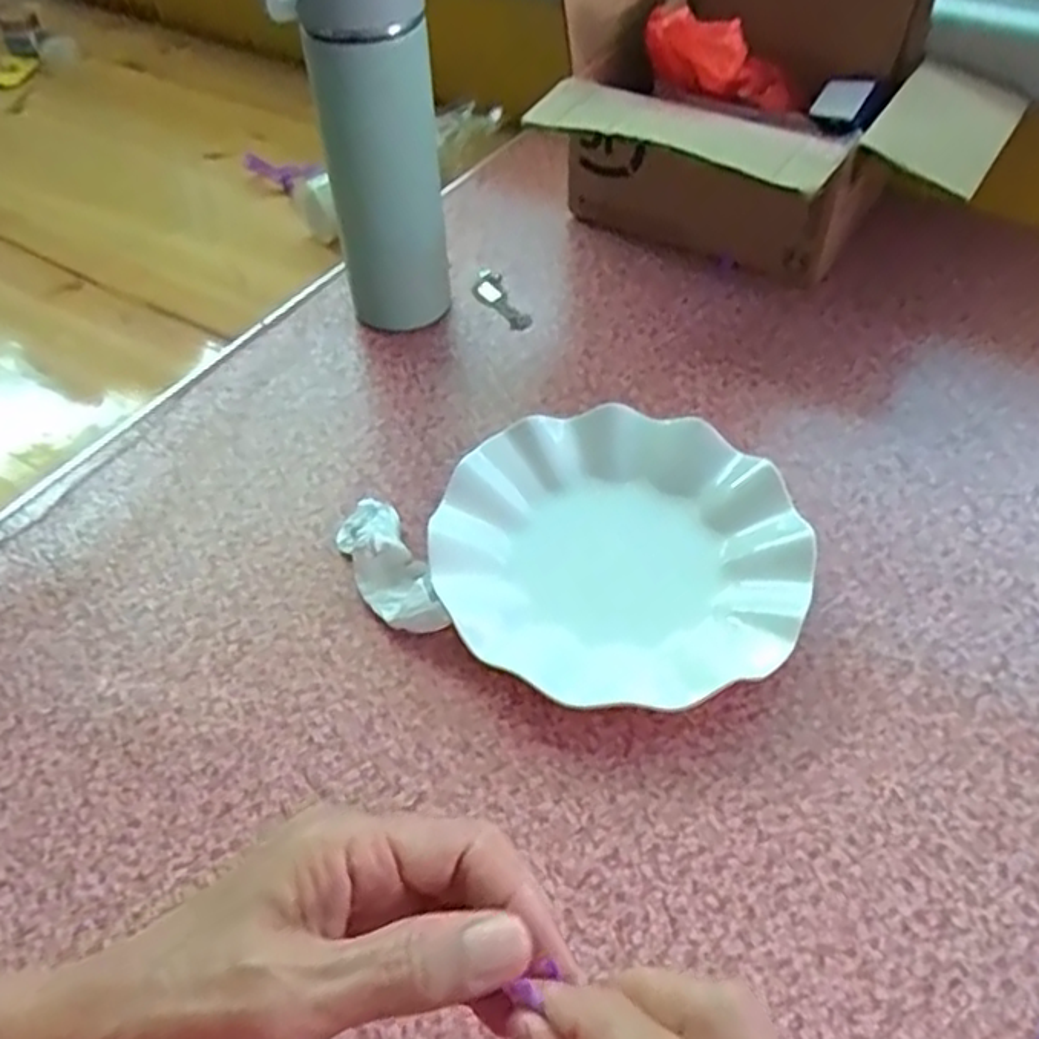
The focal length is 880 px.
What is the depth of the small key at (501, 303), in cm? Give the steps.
Edge pixels: (477, 277), (531, 325)
True size ≈ 5.0 cm
Size in pixels = sqrt((531 - 477)^2 + (325 - 277)^2) = 72 px
Depth = focal length * true size / size in pixels = 880 * 5.0 / 72 = 61.1 cm
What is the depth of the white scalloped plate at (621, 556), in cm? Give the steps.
Edge pixels: (428, 556), (815, 556)
True size ≈ 19.7 cm
Size in pixels = 815 - 428 = 387 px
Depth = focal length * true size / size in pixels = 880 * 19.7 / 387 = 44.8 cm
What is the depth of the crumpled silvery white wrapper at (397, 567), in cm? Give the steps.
Edge pixels: (359, 501), (426, 634)
True size ≈ 7.5 cm
Size in pixels = sqrt((426 - 359)^2 + (634 - 501)^2) = 149 px
Depth = focal length * true size / size in pixels = 880 * 7.5 / 149 = 44.3 cm
